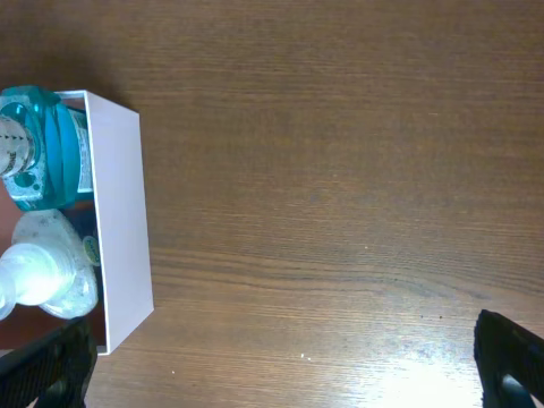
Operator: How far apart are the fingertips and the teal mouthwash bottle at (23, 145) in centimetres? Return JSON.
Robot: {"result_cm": 18.4}
